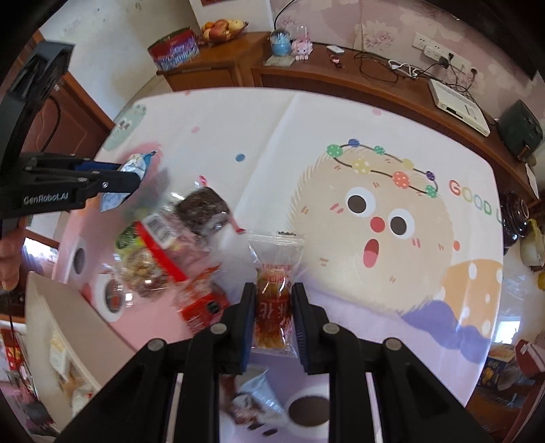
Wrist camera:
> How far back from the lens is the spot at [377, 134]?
~19.6 cm.
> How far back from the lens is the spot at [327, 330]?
~7.6 cm.
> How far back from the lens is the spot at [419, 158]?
~18.1 cm.
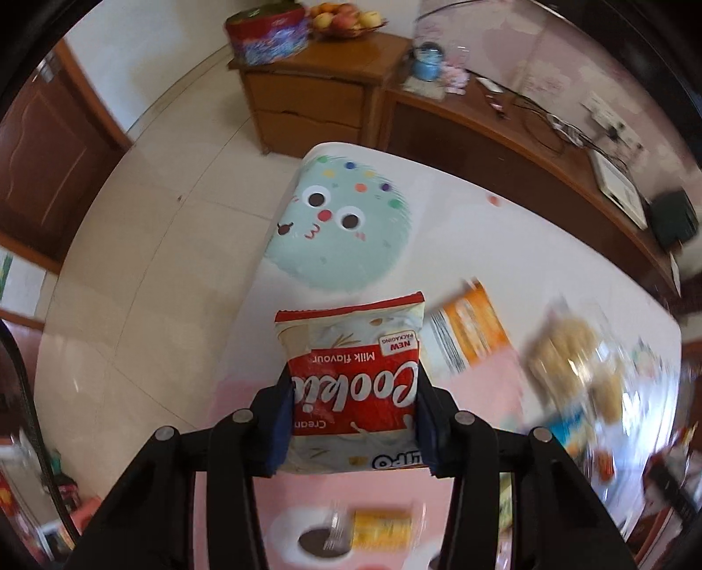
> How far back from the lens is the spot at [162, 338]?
~78.8 cm.
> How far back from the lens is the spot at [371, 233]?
~19.3 cm.
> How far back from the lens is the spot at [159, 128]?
~110.9 cm.
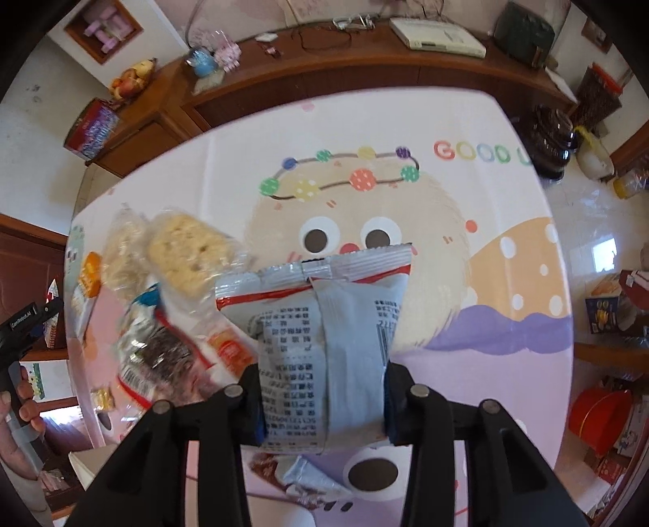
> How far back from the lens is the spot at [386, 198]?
~17.5 cm.
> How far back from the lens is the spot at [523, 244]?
~15.3 cm.
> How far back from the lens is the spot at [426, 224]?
~16.8 cm.
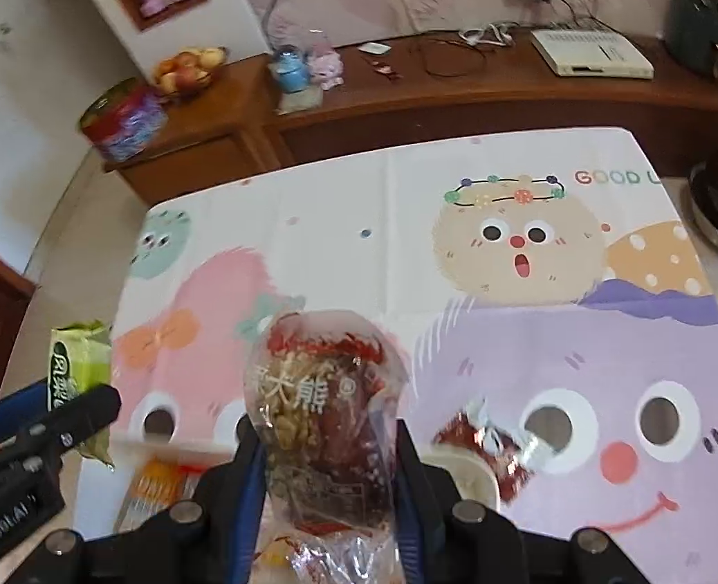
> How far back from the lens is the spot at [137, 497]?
~29.7 cm.
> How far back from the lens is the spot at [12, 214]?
~157.2 cm.
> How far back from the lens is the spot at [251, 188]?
~51.5 cm.
